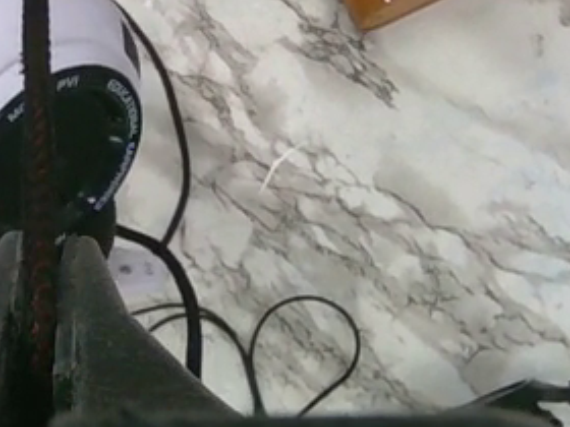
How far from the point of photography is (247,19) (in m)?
0.522

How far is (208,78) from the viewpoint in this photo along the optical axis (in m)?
0.520

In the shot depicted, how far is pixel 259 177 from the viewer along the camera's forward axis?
1.685 feet

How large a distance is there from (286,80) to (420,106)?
7.5 centimetres

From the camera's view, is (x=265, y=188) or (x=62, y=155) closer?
(x=62, y=155)

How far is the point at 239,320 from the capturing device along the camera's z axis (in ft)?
1.663

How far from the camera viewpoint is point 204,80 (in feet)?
1.705

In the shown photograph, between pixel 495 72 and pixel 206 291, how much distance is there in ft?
0.655

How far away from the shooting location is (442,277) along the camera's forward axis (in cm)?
50.5

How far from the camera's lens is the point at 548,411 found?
45.3 cm

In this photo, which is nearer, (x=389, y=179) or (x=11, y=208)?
(x=11, y=208)

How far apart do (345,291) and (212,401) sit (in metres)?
0.426

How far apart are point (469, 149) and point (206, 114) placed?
14.5cm

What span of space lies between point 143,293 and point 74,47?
29.9 centimetres

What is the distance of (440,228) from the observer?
50.7 cm

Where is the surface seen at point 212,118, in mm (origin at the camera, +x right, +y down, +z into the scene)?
(-43, -55, 518)

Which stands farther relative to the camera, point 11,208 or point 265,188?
point 265,188

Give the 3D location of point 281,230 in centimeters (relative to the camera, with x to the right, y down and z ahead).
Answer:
(-0.4, 0.9, 51.0)

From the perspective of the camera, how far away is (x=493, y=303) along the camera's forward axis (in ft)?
1.649

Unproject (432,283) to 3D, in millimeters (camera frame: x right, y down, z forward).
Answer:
(75, 36, 505)

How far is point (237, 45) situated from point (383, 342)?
7.30 inches
